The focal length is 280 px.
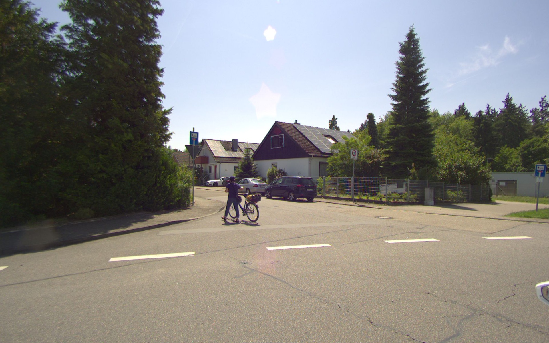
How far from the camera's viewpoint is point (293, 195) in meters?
18.6

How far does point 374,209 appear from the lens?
14.0 meters

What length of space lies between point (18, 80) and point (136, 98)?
3.18 m

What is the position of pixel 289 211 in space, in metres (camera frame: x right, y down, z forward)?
(0.54, 1.57, 12.19)

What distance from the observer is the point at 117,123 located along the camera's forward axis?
9300 mm

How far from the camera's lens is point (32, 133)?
8.43 m

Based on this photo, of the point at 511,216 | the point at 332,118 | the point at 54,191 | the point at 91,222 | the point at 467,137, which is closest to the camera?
the point at 91,222

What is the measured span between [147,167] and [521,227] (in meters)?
12.7

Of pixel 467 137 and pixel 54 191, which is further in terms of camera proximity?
pixel 467 137

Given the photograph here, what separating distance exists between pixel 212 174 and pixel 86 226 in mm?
37326

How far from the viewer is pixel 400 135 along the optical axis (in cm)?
2205

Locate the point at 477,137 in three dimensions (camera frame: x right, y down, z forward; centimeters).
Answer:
(4838, -843, 6761)

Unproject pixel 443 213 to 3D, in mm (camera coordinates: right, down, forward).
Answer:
(7409, 1692, 12461)

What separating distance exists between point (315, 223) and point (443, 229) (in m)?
3.86

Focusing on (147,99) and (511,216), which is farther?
(511,216)

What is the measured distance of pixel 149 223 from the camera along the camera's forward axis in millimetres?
8308

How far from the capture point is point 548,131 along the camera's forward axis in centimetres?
2013

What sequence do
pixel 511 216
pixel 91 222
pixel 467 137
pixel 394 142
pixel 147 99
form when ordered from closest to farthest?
pixel 91 222
pixel 147 99
pixel 511 216
pixel 394 142
pixel 467 137

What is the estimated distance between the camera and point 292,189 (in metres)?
18.7

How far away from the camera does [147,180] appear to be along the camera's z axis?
33.4 ft

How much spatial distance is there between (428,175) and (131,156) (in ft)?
69.1

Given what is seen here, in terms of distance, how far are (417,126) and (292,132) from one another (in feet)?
38.3

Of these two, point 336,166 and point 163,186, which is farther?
point 336,166
